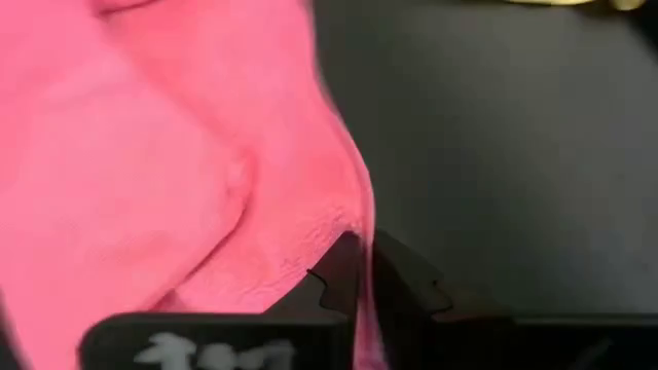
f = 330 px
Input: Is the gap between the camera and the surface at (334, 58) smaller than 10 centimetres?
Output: no
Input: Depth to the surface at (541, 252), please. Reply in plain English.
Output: 19.5 centimetres.
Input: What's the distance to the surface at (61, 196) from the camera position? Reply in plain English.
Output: The camera is 16.5 centimetres from the surface at (61, 196).
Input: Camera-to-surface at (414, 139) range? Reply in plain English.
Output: The surface at (414, 139) sits about 21.5 centimetres away.
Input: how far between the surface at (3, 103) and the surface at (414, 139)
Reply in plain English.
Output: 23.4 centimetres
